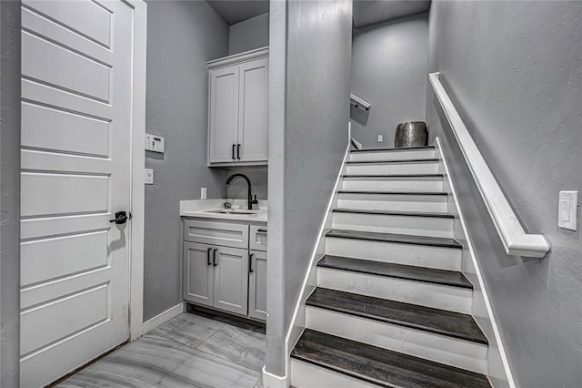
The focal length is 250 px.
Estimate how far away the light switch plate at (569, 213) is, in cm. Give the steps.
Endpoints: (569, 190), (567, 230)
Physical size ~ 10.7 cm
Size in pixels = sqrt((569 - 567)**2 + (230 - 190)**2) = 40 px
Depth = focal length * physical size / size in pixels = 250 * 10.7 / 40 = 66.9 cm
